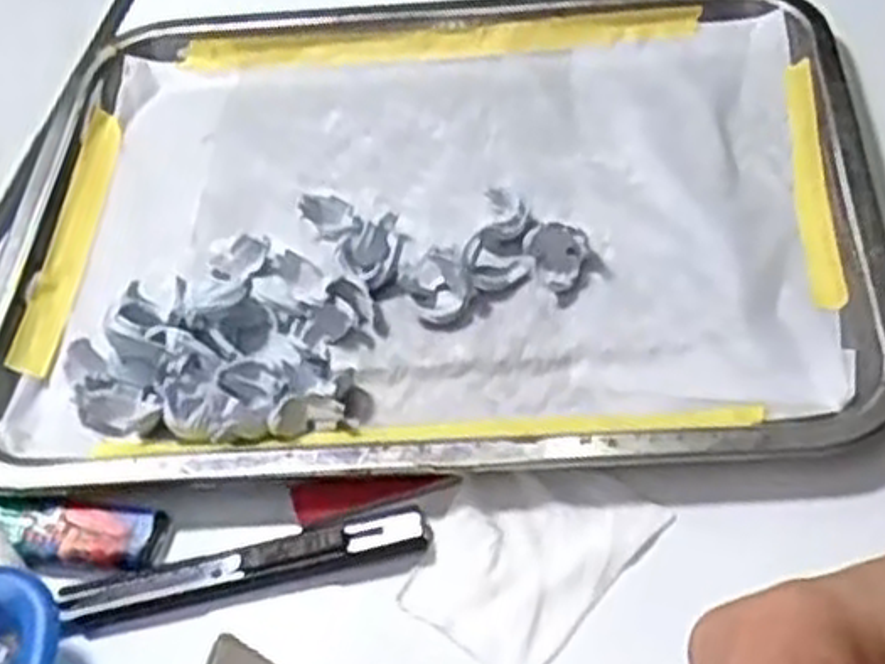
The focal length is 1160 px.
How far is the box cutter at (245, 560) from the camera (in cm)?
39.0
